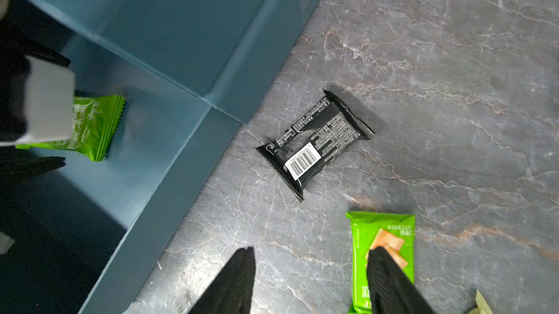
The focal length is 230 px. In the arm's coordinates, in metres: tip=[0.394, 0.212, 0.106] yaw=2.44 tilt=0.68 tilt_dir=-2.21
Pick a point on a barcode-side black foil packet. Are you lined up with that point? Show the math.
Barcode-side black foil packet: pixel (307, 147)
Where the gripper would land, going straight down: (317, 219)
Offset right in the image: about -0.008 m
Offset up in the image: about 0.052 m
Image right, in the arm's axes = (cos(yaw), sin(yaw)) = (cos(2.44), sin(2.44)) = (-0.764, 0.645)
Image up, in the arm's axes = (-sin(yaw), cos(yaw)) = (-0.645, -0.764)
Move = offset right * image right + offset up * image up = -0.008 * (-0.764, 0.645) + 0.052 * (-0.645, -0.764) = (-0.027, -0.045) m
Goal = tip + move = (0.394, 0.212) + (-0.027, -0.045) = (0.367, 0.167) m
Length of the move = sqrt((-0.027)^2 + (-0.045)^2) = 0.052 m
Lined up (within 0.02 m)? 0.052 >= 0.02, so no
